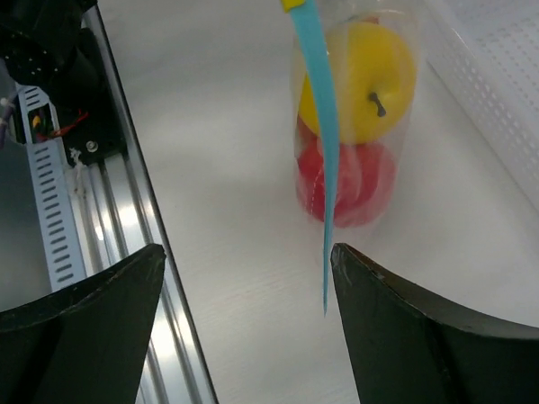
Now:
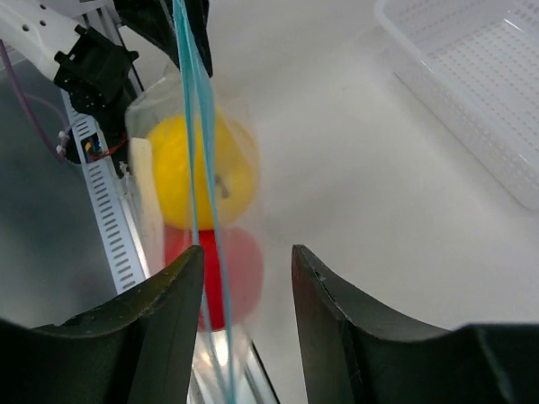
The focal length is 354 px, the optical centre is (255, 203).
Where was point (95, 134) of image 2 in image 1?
[47, 105]
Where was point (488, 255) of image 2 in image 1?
[520, 316]
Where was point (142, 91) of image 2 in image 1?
[109, 54]
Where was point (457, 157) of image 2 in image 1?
[495, 182]
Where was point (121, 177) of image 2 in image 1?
[72, 167]
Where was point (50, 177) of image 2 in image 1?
out of view
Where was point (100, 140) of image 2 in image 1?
[52, 115]
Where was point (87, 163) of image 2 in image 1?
[34, 143]
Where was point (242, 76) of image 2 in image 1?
[235, 46]
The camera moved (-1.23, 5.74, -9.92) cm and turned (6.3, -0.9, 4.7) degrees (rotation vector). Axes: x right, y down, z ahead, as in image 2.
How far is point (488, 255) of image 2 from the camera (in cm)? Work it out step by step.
Same point in image 1: (520, 316)
Lens distortion: small
Corrected for the turn = (520, 316) rotated by (-6.3, 0.9, -4.7) degrees = (550, 338)
Shift in y = 338 - 255 = 83 px
Pixels from centre = 338 - 203 = 135 px
Depth = (focal length * move down - pixels from centre * move ahead) / shift = (354 * 5.74 - 135 * (-9.92)) / 83 = (2031.96 - (-1339.2)) / 83 = 3371.16 / 83 = 40.6 cm
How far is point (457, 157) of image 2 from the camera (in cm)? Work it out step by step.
Same point in image 1: (495, 182)
Lens distortion: small
Corrected for the turn = (495, 182) rotated by (-6.3, 0.9, -4.7) degrees = (501, 201)
Shift in x = 501 - 457 = 44 px
Pixels from centre = 501 - 255 = 246 px
Depth = (focal length * move right - pixels from centre * move ahead) / shift = (354 * (-1.23) - 246 * (-9.92)) / 44 = (-435.42 - (-2440.32)) / 44 = 2004.9 / 44 = 45.6 cm
